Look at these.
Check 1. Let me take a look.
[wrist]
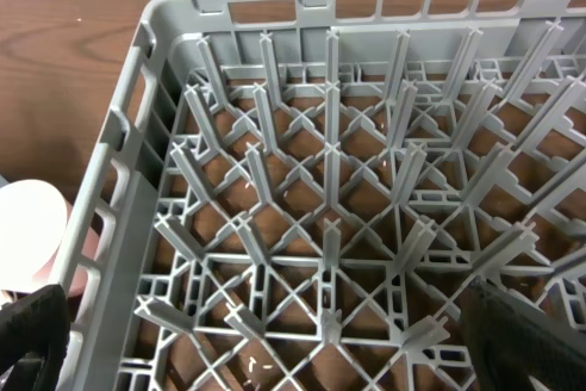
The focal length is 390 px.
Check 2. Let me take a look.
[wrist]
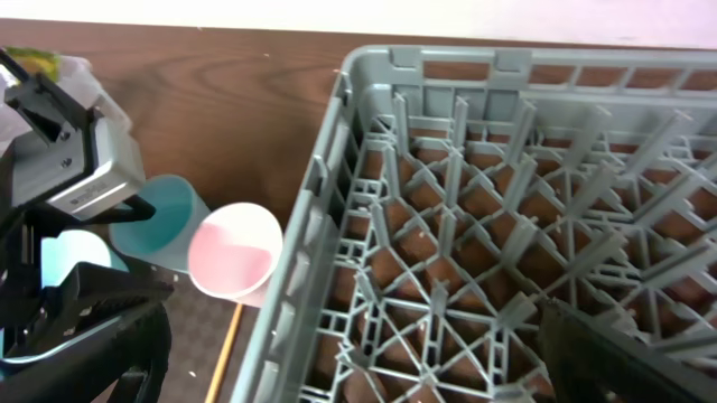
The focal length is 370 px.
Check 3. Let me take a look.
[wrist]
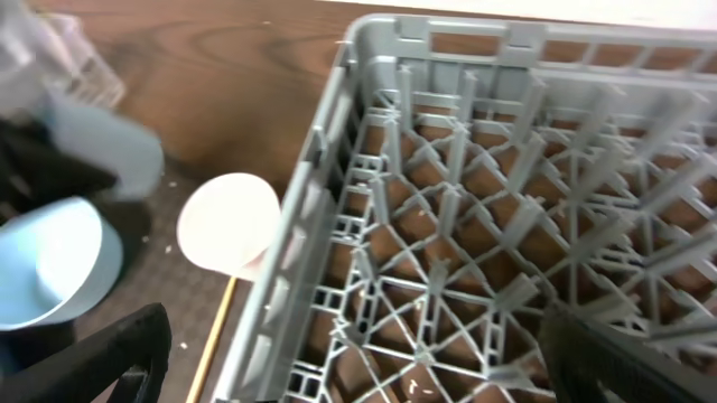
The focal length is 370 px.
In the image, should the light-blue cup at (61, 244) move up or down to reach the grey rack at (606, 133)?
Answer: Up
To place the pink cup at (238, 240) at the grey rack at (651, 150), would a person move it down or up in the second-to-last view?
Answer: Up
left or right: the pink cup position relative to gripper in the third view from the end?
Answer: Left
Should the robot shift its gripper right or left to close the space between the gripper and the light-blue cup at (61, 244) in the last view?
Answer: Left
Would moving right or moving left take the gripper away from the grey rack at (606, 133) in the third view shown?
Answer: Left
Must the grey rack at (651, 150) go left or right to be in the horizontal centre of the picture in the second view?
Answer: Left
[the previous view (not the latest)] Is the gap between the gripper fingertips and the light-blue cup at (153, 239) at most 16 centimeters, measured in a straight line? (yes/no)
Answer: No
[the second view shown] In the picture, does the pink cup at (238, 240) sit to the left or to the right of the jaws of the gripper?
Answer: Left
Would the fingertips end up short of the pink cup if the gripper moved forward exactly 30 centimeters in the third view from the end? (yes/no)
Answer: No
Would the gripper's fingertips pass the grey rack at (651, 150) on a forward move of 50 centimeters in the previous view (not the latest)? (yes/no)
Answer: Yes
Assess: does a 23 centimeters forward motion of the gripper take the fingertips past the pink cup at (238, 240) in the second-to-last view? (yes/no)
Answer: Yes
